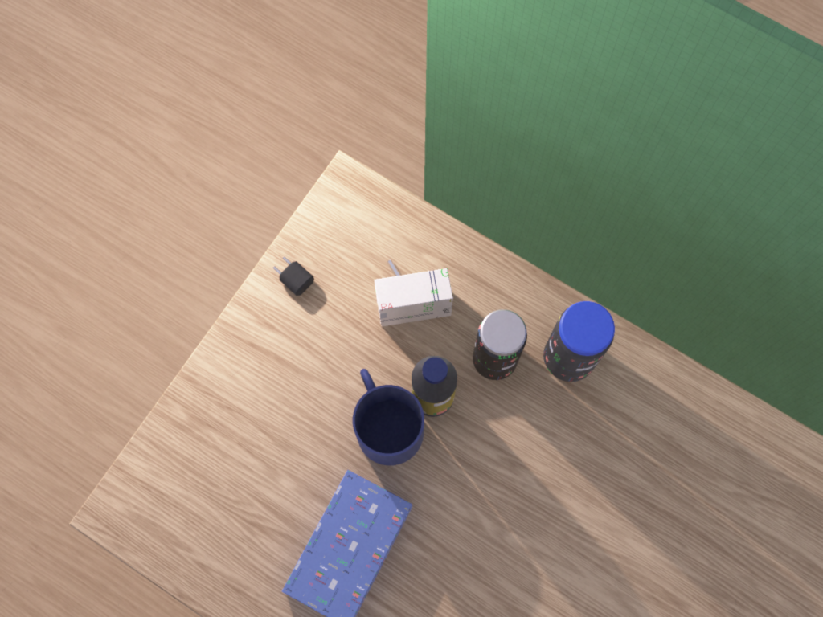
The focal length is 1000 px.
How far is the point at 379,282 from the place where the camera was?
1296 millimetres

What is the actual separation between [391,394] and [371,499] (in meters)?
0.136

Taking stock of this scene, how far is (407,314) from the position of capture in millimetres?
1326

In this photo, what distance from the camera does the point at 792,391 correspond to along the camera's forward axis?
1921 mm

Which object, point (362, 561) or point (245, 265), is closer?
point (362, 561)

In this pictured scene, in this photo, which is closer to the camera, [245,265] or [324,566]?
[324,566]

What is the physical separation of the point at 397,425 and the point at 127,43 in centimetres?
160.4

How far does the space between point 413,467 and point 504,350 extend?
218 mm

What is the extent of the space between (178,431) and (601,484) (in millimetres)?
562

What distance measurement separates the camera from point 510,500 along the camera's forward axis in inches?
51.02

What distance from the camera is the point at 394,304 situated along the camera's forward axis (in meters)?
1.288

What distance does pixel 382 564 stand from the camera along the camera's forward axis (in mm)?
1259

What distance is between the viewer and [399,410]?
52.22 inches

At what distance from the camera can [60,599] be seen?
2.129 meters

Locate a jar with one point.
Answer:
(579, 341)

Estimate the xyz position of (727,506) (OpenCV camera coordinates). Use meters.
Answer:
(0.409, 0.256, 1.292)

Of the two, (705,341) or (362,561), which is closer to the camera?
(362,561)

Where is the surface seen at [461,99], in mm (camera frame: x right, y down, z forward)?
(84, -349, 1665)
